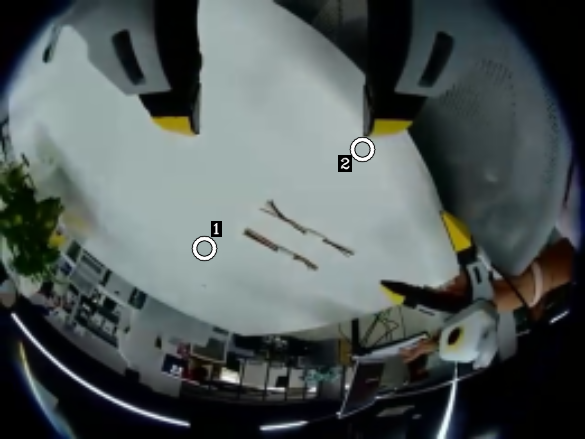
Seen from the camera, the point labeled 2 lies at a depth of 0.19 m.
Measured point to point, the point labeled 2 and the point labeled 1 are 0.33 m apart.
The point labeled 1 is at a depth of 0.36 m.
